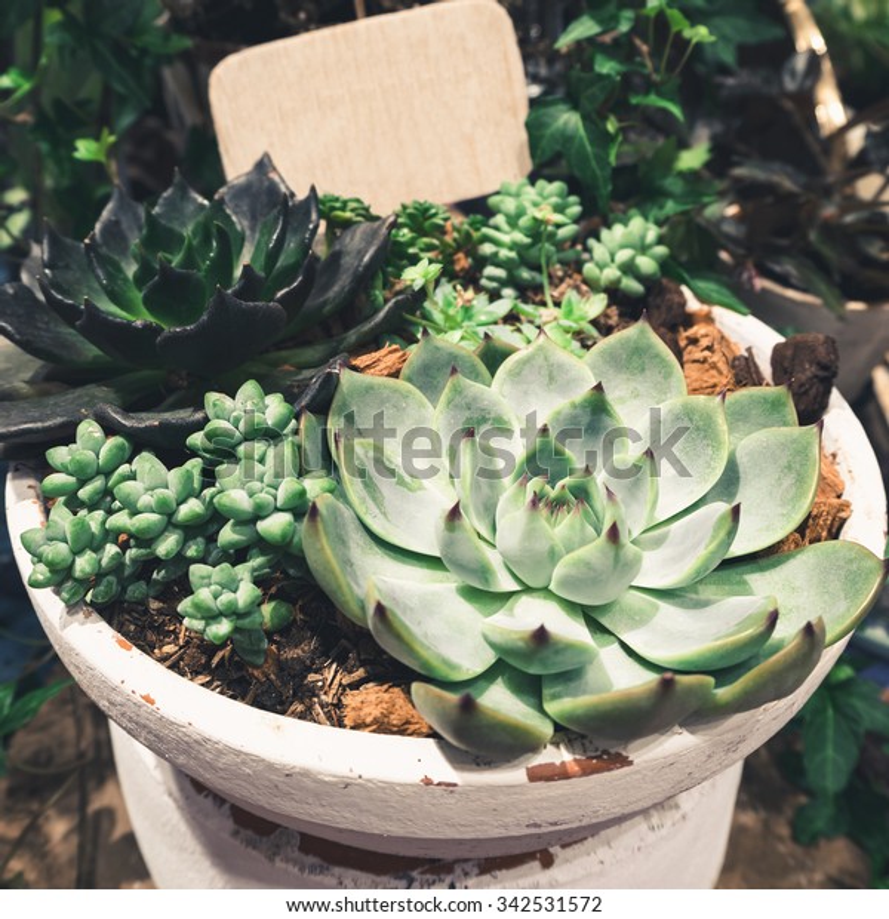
width (the large pale green succulent rosette at pixel x=580, y=540) ... 146 mm
point-to-point distance the dark green leaf at pixel x=351, y=335–the large pale green succulent rosette at pixel x=580, y=540 ... 104 mm
camera-to-large pale green succulent rosette at pixel x=580, y=540 distance ... 351 mm
